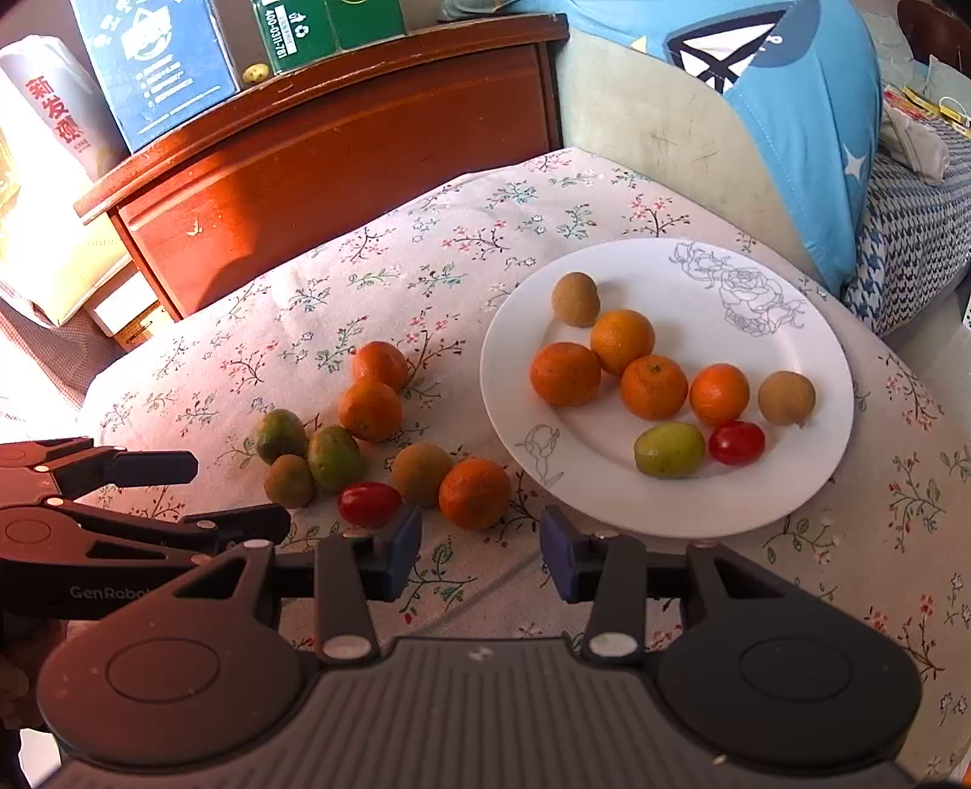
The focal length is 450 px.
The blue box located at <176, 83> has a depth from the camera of 29 cm.
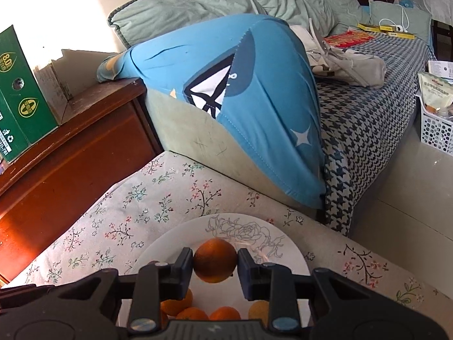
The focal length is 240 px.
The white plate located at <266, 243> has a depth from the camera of 25 cm.
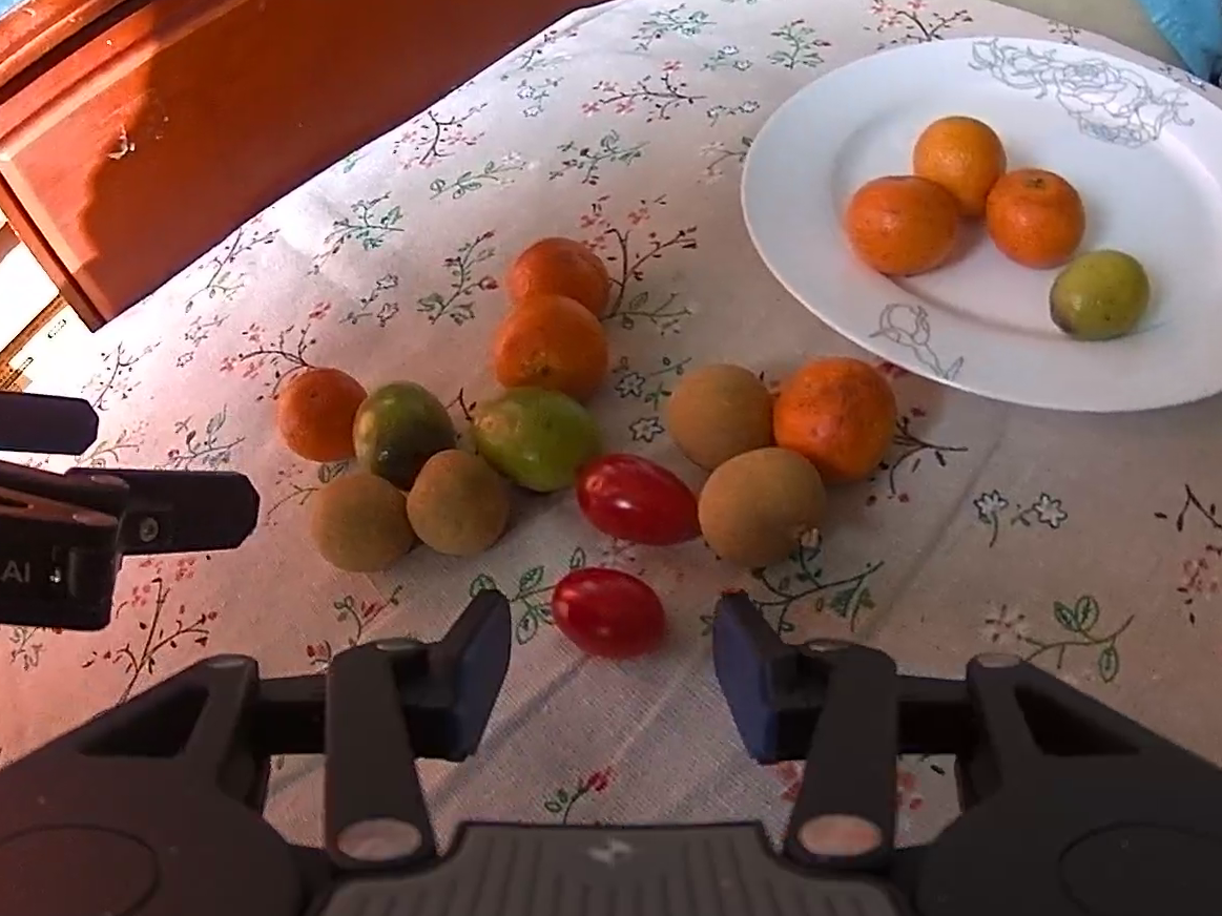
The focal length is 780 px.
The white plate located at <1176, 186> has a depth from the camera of 21 cm.
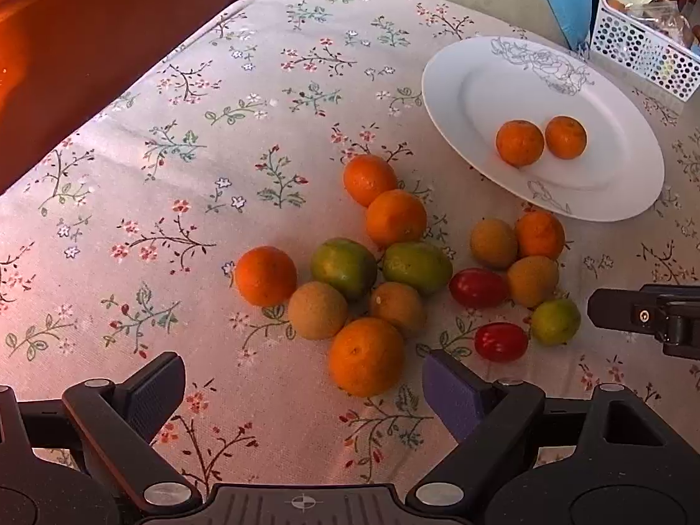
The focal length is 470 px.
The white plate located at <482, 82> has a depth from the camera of 34 cm.
